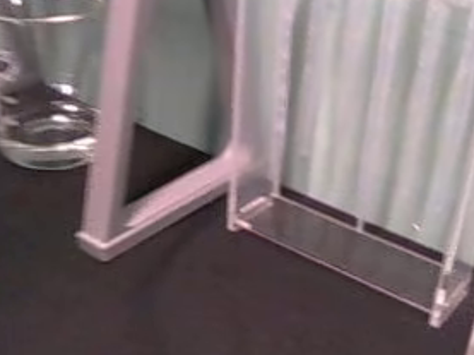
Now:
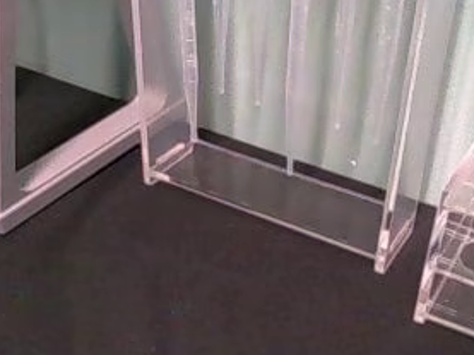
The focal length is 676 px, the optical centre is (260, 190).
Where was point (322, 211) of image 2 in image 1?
[385, 268]
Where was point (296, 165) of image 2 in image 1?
[365, 225]
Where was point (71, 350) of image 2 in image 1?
out of view
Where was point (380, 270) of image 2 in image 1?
[435, 324]
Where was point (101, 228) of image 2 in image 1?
[189, 265]
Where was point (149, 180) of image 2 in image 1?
[232, 227]
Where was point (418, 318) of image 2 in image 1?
out of view
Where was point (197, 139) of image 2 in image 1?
[278, 195]
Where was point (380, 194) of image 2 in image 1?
[438, 256]
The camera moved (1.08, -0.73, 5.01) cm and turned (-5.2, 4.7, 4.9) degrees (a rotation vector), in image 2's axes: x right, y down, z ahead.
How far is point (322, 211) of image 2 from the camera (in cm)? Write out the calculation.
Match in image 1: (385, 268)
Lens distortion: small
With the camera's turn undone = (385, 268) rotated by (5.2, -4.7, -4.9) degrees = (331, 197)
Parallax in y = 197 - 211 = -14 px
Pixels from centre = 197 - 190 = 7 px
Depth = (focal length * move down - pixels from centre * move ahead) / parallax = (676 * (-0.73) - 7 * 5.01) / (-14) = (-493.48 - 35.07) / (-14) = -528.55 / (-14) = 37.8 cm
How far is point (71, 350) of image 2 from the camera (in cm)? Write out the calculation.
Match in image 1: out of view, so can't triangulate
Depth ≈ 29.3 cm
